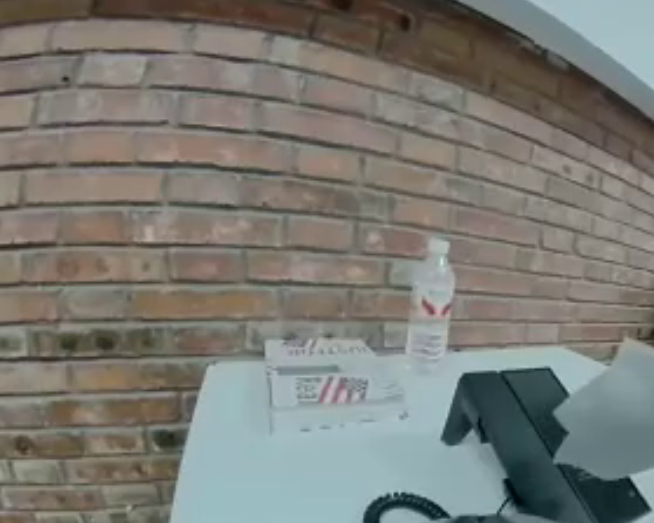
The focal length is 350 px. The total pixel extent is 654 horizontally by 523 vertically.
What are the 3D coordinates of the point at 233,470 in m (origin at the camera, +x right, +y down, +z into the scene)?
(-0.103, 0.193, 0.323)

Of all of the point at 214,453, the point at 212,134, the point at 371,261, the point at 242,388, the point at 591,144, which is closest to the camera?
the point at 214,453

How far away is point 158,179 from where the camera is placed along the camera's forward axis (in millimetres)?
592

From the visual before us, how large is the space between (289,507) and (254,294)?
1.301 ft

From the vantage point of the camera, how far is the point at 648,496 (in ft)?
0.654

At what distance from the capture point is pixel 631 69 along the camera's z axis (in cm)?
56.7

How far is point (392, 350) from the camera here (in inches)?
26.58

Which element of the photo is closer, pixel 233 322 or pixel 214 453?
pixel 214 453

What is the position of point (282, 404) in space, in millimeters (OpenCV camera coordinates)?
(-56, 155, 391)

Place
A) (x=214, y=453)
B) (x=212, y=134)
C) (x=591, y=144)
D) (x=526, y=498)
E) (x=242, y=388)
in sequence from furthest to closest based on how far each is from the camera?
(x=591, y=144), (x=212, y=134), (x=242, y=388), (x=214, y=453), (x=526, y=498)

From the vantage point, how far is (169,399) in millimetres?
611

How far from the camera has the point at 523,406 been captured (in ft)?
0.892

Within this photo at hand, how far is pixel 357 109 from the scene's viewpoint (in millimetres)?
634

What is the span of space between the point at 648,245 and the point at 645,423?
40.58 inches

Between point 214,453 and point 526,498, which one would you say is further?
point 214,453

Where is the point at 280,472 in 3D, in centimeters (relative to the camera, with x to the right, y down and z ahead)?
(-5.7, 19.6, 31.7)

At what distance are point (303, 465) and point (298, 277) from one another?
0.354 meters

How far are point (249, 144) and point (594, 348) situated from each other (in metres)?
0.979

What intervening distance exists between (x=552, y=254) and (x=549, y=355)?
248 millimetres

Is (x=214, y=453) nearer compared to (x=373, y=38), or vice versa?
(x=214, y=453)

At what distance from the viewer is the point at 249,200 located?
61.6 centimetres

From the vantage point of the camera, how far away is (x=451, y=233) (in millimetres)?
679

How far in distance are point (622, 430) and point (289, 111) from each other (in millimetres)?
632
